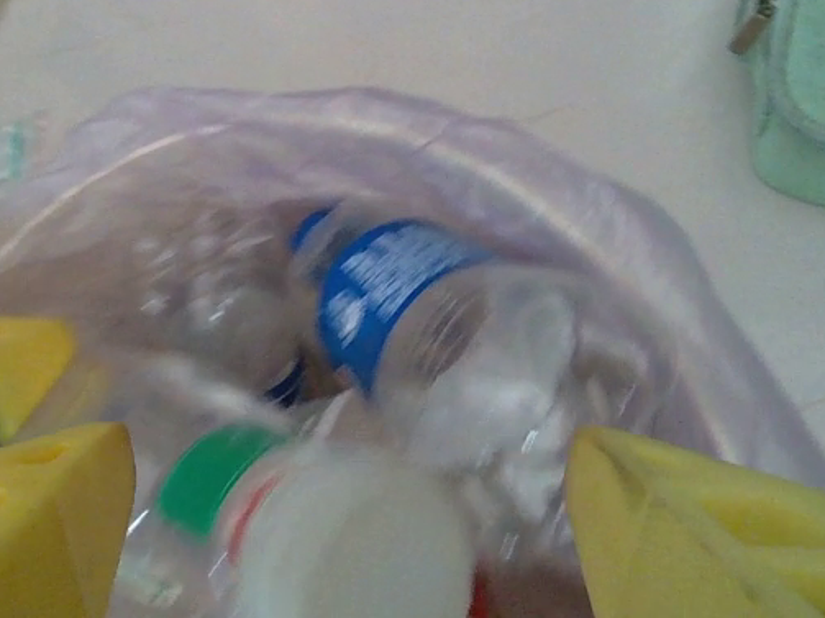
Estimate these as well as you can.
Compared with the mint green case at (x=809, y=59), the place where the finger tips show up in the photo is lower.
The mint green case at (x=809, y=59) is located 378 millimetres from the end effector's fingertips.
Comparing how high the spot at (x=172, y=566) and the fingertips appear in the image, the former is lower.
